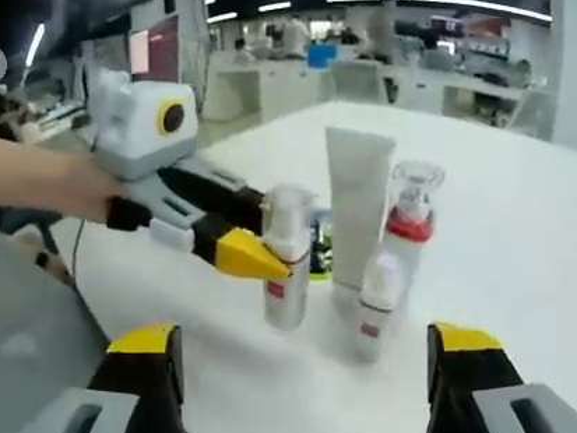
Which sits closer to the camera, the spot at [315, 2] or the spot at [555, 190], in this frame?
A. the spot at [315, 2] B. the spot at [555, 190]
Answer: B.
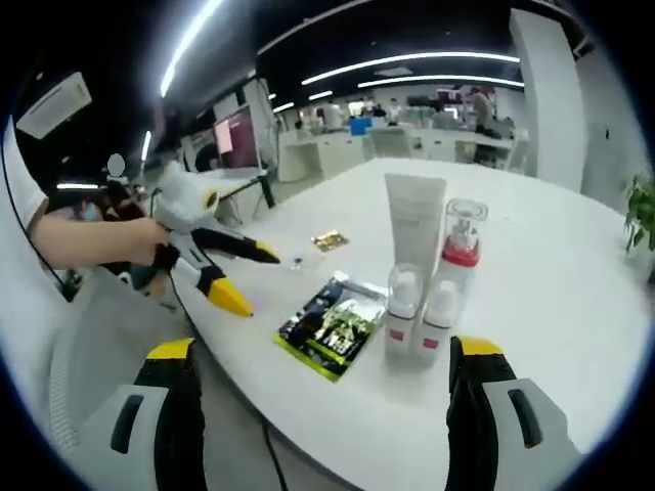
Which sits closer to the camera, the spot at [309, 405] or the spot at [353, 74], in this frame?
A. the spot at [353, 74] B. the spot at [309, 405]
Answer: B.
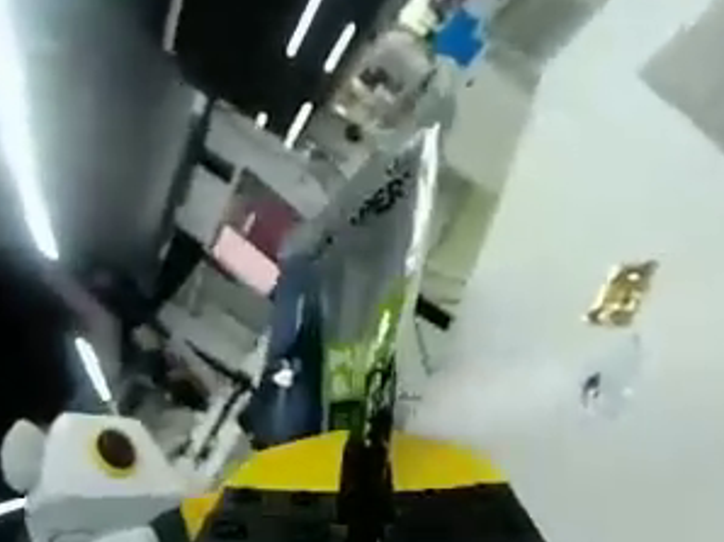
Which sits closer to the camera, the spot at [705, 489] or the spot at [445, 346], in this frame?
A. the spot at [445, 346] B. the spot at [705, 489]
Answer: B.
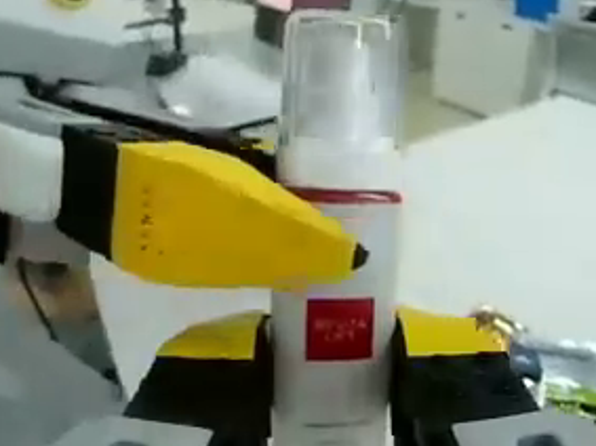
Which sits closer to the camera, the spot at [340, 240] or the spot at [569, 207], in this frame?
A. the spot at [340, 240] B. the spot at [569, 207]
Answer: A.
